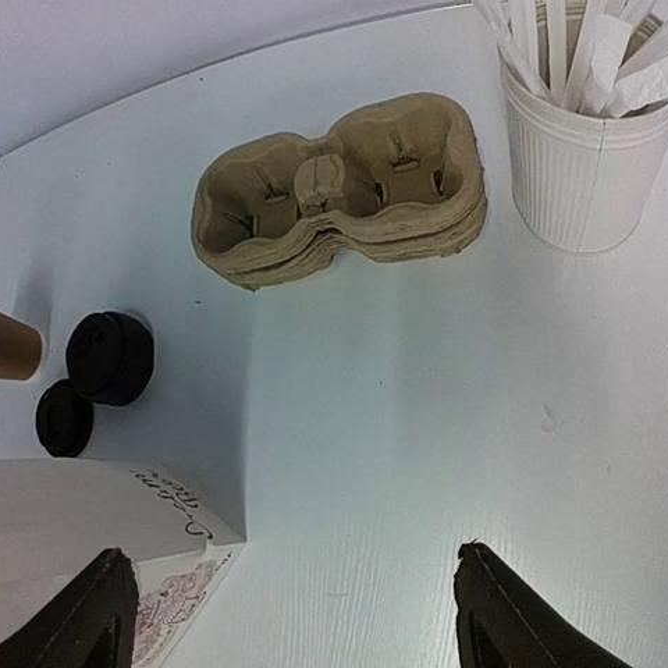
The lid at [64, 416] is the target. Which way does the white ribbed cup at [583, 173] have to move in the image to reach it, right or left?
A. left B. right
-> A.
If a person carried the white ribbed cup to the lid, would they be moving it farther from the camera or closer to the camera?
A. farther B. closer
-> A.
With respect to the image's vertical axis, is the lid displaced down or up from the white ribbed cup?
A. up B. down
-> B.
